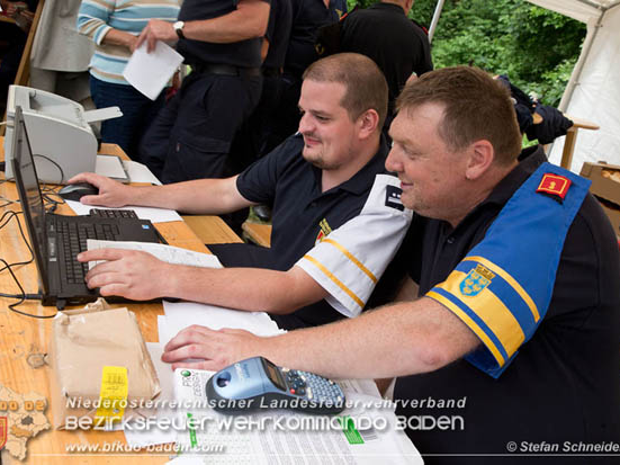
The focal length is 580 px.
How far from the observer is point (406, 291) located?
5.32 feet

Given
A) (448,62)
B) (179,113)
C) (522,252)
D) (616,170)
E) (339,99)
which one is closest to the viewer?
(522,252)

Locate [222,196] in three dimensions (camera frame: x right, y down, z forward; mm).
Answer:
(-313, -128, 2056)

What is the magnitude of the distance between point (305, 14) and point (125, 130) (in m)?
1.24

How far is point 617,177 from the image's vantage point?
12.7ft

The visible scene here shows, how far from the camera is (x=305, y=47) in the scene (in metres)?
3.44

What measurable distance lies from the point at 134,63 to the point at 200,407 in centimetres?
194

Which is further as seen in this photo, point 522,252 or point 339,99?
point 339,99

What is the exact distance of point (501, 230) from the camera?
1.10 metres

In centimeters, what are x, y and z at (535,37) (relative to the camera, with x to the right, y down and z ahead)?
(393, -340, 1015)

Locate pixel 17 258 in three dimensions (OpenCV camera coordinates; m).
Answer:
(-0.68, 0.06, 1.33)

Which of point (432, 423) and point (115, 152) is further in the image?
point (115, 152)

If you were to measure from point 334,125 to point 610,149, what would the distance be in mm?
5007

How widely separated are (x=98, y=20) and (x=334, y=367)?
2270 mm

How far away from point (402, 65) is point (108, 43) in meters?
1.41

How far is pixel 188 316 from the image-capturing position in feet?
4.00

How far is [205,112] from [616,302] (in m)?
2.03

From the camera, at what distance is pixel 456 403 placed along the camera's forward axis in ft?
3.87

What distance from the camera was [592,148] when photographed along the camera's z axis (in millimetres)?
5993

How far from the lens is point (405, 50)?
2804 millimetres

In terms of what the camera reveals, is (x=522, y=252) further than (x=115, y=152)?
No

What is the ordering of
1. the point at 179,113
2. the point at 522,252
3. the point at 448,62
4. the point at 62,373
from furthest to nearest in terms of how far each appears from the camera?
the point at 448,62
the point at 179,113
the point at 522,252
the point at 62,373

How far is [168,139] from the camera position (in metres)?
2.94
